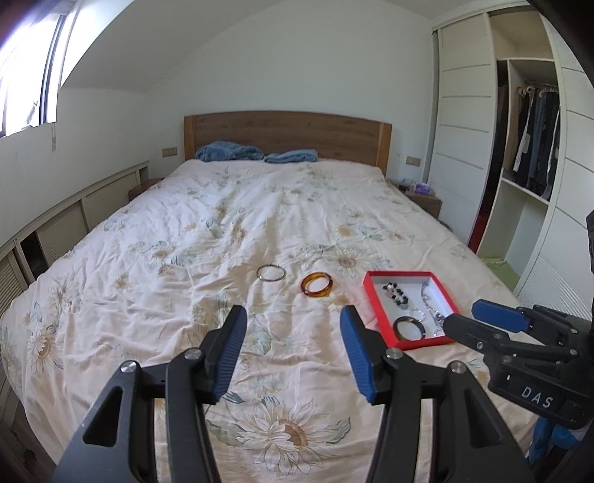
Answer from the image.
Query: Along the viewing direction, how far away is the point at (210, 187)?
A. 118 centimeters B. 65 centimeters
Result: A
Query: the depth at the point at (130, 204)?
A. 30 centimeters B. 55 centimeters C. 186 centimeters D. 101 centimeters
Result: D
Query: Note to self: check how much farther the point at (261, 99) is from the camera than the point at (156, 189).
A. 43 centimeters B. 291 centimeters C. 154 centimeters D. 82 centimeters
Result: A
